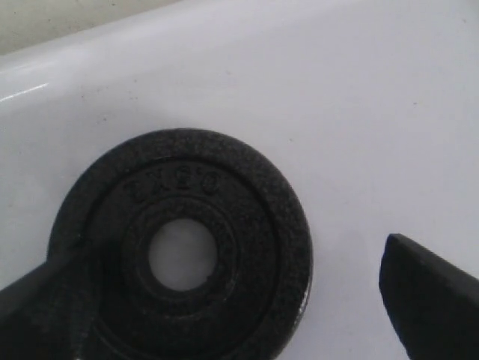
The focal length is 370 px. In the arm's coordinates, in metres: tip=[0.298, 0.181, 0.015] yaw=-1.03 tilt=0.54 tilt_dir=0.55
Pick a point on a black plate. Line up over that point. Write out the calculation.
Black plate: pixel (247, 188)
Where the gripper would land: (242, 267)
Error right in the picture: about 0.001 m
Error up in the picture: about 0.025 m
Picture right, in the arm's axes = (cos(yaw), sin(yaw)) = (cos(-1.03), sin(-1.03)) = (0.515, -0.857)
Picture up, in the arm's axes = (-sin(yaw), cos(yaw)) = (0.857, 0.515)
Move = error right * picture right + error up * picture up = 0.001 * (0.515, -0.857) + 0.025 * (0.857, 0.515) = (0.022, 0.012) m
Target = tip + move = (0.298, 0.181) + (0.022, 0.012) = (0.320, 0.193) m
Distance to move = sqrt(0.022^2 + 0.012^2) = 0.025 m
Lined up before moving (within 0.02 m)? 0.025 >= 0.02, so no
